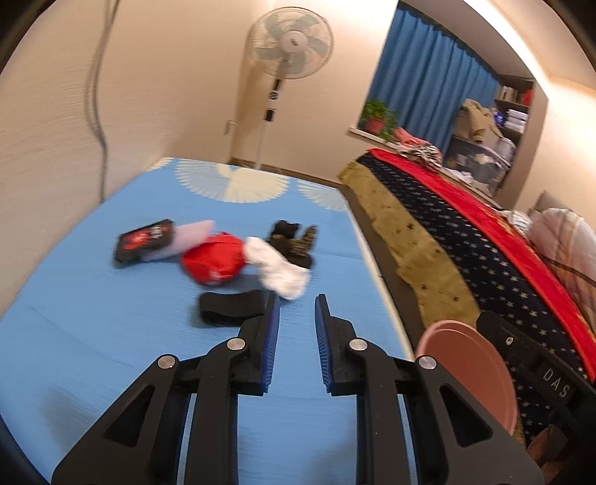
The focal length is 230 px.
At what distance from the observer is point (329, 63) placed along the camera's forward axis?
3.724ft

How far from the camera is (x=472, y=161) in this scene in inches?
67.88

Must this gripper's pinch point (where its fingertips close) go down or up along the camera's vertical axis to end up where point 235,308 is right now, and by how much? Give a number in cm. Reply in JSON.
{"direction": "down", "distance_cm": 2.5}

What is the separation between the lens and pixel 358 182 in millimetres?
1038

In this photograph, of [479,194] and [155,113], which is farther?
[479,194]

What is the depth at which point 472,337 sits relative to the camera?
0.970 feet

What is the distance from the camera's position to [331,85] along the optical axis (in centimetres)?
122.9

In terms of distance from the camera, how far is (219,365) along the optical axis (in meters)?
0.06

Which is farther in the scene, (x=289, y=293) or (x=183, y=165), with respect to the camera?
(x=183, y=165)

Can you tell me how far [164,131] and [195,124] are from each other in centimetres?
23.7

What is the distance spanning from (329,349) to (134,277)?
9.26 inches

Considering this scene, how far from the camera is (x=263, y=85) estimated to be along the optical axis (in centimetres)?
121.4

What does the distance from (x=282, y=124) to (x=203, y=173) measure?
1.10 m

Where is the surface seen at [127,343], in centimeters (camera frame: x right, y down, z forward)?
(-15.1, 8.9, 14.8)

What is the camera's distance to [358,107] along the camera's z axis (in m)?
1.33

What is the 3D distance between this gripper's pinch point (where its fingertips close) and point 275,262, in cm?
11.7

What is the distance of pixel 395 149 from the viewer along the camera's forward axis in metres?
1.48

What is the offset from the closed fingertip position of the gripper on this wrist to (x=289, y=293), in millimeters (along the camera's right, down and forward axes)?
(-9, 19, 114)

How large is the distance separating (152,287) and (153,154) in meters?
0.40

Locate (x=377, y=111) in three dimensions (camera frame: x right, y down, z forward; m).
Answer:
(0.620, -1.035, 1.508)

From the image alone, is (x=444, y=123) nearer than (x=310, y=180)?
No

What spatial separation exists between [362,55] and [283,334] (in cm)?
167.1

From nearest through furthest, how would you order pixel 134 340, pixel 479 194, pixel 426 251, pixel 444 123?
pixel 134 340 → pixel 426 251 → pixel 479 194 → pixel 444 123

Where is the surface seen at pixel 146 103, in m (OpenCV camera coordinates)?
(-0.304, -0.280, 0.321)

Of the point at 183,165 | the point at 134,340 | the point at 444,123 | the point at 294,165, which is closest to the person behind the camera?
the point at 134,340

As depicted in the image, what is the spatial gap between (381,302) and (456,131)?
8.517 feet

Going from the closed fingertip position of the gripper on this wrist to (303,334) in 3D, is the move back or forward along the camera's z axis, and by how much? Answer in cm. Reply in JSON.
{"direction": "forward", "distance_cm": 9.0}
